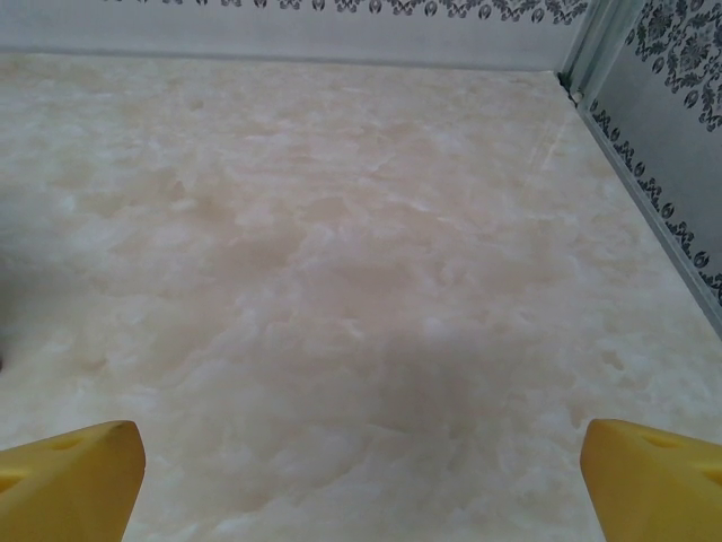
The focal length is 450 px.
Q1. Please report the distance between the lens and point (x=114, y=217). Give it in mm. A rough figure will do. Leave out the unit.
A1. 312

Q2. point (x=207, y=193) or point (x=138, y=68) nearer to camera
A2. point (x=207, y=193)

Q3. Which is the far one, point (x=633, y=97) or point (x=695, y=471)?
A3. point (x=633, y=97)

Q4. How far away does point (x=633, y=322) sit from the point where this was shot in mm? A rough figure will do. Leave out the unit.
A4. 288

Q5. Please tell me the depth of point (x=672, y=289) as seen from the camera. Give it in mm. A rough figure will do. Leave out the unit.
A5. 308

Q6. how far between point (x=695, y=471) and point (x=138, y=68)
Give it in mm. A rough figure will do. Leave out the unit.
A6. 511

Q7. If you stretched a string from point (x=207, y=193) straight to point (x=114, y=217), how long would it be in mm? A rough figure will do. Leave out the unit.
A7. 66

